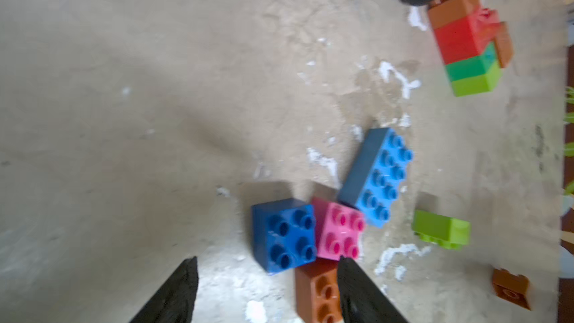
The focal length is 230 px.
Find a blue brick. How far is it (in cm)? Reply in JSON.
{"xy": [282, 236], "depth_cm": 11.9}
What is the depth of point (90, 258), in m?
0.100
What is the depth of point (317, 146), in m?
0.161
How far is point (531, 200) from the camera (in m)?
0.368
